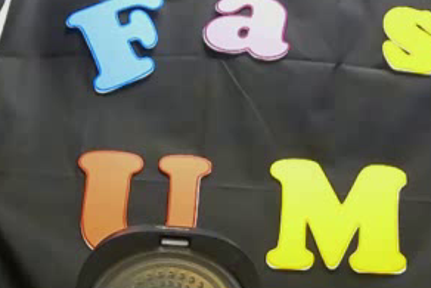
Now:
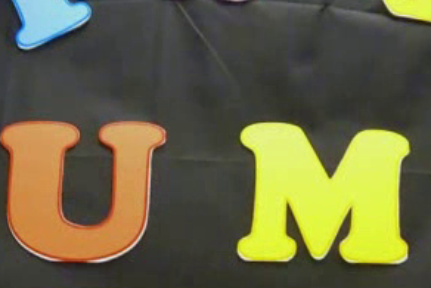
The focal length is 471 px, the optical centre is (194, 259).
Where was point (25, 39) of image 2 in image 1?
[101, 84]
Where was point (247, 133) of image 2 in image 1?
[275, 167]
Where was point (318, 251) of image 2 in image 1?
[331, 262]
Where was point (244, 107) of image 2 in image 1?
[273, 145]
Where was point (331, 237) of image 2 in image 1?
[342, 251]
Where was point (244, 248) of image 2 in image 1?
[271, 258]
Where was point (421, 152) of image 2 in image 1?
[417, 183]
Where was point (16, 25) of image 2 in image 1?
[94, 73]
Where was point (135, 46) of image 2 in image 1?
[188, 95]
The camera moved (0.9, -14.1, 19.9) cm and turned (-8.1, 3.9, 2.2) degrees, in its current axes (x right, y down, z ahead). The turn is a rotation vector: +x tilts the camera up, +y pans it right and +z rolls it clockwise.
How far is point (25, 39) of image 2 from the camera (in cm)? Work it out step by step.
Match in image 1: (101, 84)
Lens distortion: too large to triangulate
Depth by eye ≈ 80.6 cm
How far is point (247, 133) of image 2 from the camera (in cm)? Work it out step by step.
Match in image 1: (275, 167)
Lens distortion: too large to triangulate
Depth by eye ≈ 86.2 cm
